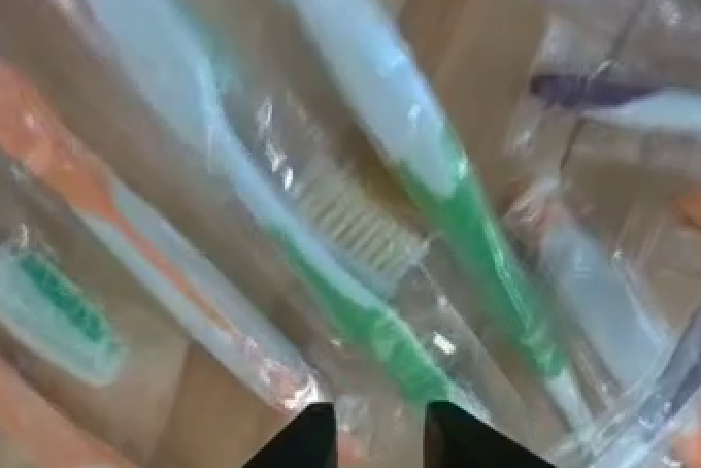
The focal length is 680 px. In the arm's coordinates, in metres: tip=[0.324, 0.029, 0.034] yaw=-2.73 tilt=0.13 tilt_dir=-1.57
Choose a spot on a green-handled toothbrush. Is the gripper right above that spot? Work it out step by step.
Green-handled toothbrush: at (462, 221)
Where the gripper would land: (368, 363)
Offset right in the picture ≈ 0.018 m
Offset up in the picture ≈ 0.032 m
Picture right, in the arm's axes = (cos(yaw), sin(yaw)) = (cos(-2.73), sin(-2.73)) = (-0.916, -0.400)
Picture up, in the arm's axes = (-sin(yaw), cos(yaw)) = (0.400, -0.916)
Move = offset right × picture right + offset up × picture up = 0.018 × (-0.916, -0.400) + 0.032 × (0.400, -0.916) = (-0.004, -0.037) m
New position = tip + move = (0.324, 0.029) + (-0.004, -0.037) = (0.320, -0.008) m
Length of the move = √((-0.004)² + (-0.037)²) = 0.037 m
Lined up (within 0.02 m)? 0.037 ≥ 0.02, so no
